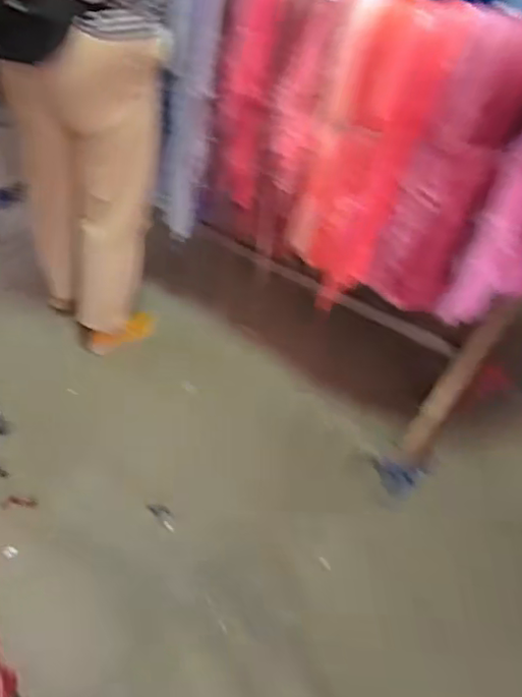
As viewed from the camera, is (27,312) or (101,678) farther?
(27,312)

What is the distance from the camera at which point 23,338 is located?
1793 millimetres

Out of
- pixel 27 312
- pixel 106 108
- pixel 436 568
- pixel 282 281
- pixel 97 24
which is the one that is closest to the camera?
pixel 97 24

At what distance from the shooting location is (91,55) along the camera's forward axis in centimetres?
120.9

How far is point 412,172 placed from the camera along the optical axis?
4.002 feet

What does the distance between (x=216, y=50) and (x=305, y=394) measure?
0.907 m

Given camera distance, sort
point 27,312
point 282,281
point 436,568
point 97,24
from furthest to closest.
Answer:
point 27,312 > point 282,281 > point 436,568 > point 97,24

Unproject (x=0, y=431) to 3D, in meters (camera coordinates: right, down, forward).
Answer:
(-0.701, 0.225, 1.537)

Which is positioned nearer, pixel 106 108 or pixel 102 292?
pixel 106 108

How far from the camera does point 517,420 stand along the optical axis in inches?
57.60

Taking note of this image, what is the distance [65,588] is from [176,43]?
4.093 feet

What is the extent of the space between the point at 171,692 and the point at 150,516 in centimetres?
42.2

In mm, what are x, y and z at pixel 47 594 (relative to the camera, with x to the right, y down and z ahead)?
(-493, 571, 1310)

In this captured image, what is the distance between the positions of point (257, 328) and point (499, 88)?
0.897m

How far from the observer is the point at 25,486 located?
4.834ft

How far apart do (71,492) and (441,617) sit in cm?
94.4

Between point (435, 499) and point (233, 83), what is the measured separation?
104.6 cm

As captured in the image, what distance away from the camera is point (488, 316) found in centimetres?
137.5

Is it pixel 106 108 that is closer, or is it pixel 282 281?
pixel 106 108

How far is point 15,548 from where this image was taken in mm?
1338

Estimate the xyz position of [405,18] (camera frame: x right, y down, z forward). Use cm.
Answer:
(22.2, -53.7, 112.7)

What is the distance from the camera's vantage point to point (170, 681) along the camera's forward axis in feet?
4.011

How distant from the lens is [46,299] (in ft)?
6.087
